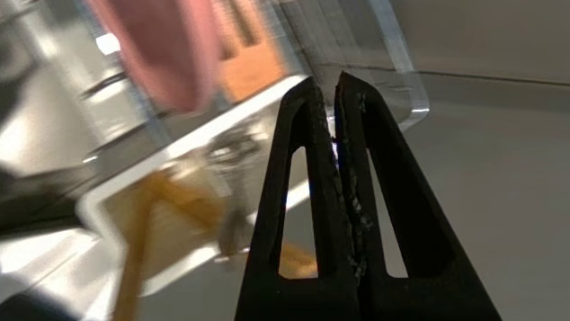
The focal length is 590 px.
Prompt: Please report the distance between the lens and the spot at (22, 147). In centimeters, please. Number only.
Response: 89.2

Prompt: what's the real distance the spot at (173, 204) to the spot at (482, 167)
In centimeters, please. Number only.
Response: 20.9

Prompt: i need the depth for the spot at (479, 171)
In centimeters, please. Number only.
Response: 37.5

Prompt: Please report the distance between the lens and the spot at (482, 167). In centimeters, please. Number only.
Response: 37.5

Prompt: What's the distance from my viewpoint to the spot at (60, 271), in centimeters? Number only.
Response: 69.7

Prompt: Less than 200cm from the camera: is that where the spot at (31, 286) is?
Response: yes

